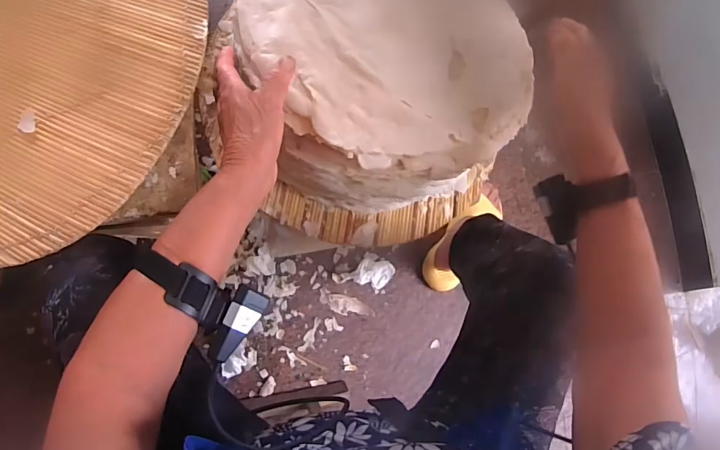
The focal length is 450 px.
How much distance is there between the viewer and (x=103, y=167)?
0.34 m

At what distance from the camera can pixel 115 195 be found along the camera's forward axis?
337mm

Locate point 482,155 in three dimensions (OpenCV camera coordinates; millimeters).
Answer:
(131, -73, 466)

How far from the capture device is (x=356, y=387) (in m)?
0.82

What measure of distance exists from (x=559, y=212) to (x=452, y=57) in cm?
20.7

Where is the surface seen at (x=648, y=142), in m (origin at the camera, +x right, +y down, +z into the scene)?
(0.843, -0.208, 1.097)

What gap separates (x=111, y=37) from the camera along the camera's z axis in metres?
0.35

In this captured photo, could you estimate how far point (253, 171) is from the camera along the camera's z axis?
13.73 inches

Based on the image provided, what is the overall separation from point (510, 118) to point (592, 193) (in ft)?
0.47

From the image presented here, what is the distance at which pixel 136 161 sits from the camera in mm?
344

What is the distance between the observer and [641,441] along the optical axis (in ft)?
0.74

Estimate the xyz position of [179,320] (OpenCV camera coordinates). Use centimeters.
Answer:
(-13.6, 7.7, 31.7)

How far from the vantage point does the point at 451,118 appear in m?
0.44

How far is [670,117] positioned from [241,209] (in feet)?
4.07

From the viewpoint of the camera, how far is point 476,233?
2.346 ft
